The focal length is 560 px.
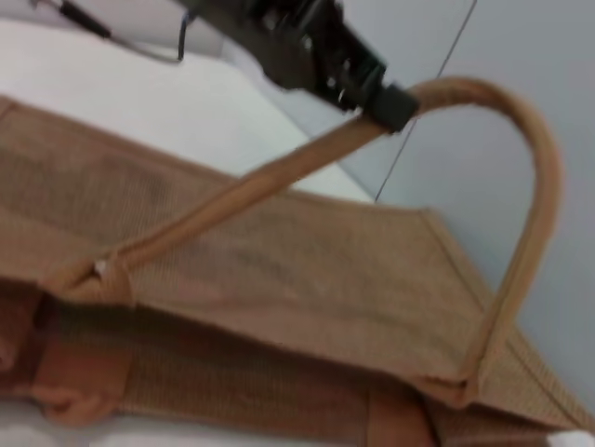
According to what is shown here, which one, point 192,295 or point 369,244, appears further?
point 369,244

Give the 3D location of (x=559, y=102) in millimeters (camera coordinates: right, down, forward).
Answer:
(189, -90, 420)

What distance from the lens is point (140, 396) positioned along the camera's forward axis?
264 mm

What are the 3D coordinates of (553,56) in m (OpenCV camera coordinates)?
(0.184, -0.124, 0.420)

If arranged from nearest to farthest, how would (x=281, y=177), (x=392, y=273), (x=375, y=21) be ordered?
(x=281, y=177) < (x=392, y=273) < (x=375, y=21)

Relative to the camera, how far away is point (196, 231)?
26.5cm

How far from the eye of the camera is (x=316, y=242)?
1.391 feet

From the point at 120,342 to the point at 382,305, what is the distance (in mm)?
167

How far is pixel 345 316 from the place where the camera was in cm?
34.3

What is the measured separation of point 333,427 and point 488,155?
0.285 m

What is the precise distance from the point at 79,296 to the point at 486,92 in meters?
0.202

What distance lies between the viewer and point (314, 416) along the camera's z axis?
0.294 metres

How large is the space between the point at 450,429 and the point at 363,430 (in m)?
0.047

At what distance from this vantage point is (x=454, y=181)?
1.671 feet

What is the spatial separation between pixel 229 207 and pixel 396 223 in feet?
0.837

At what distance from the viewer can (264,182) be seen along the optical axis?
0.848 feet

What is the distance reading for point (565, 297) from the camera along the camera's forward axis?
42.1cm

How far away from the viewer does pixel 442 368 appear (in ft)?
1.006

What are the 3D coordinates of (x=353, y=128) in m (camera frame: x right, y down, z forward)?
(0.022, -0.043, 0.251)

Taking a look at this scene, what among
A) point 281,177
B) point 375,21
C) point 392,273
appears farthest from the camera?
point 375,21

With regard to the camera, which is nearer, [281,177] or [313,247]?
[281,177]

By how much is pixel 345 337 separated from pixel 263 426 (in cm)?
6.4
